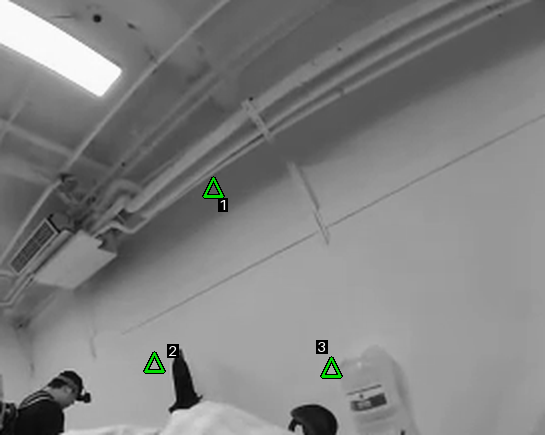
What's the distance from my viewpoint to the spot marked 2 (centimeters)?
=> 207 cm.
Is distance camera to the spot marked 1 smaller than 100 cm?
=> No.
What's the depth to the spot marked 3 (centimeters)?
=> 157 cm.
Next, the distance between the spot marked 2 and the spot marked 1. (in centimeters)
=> 150 cm.
